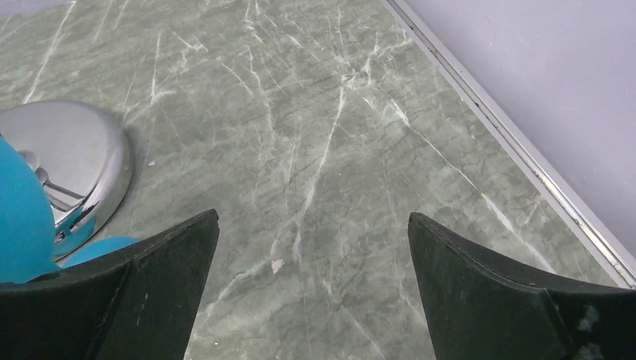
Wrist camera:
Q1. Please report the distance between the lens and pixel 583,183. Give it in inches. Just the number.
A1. 10.1

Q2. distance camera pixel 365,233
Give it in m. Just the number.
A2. 0.224

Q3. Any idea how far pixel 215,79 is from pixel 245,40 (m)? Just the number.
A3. 0.059

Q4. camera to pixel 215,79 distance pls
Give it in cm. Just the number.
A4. 30.6

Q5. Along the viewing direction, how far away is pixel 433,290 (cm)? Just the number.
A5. 11.5

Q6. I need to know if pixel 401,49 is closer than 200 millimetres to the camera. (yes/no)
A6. no

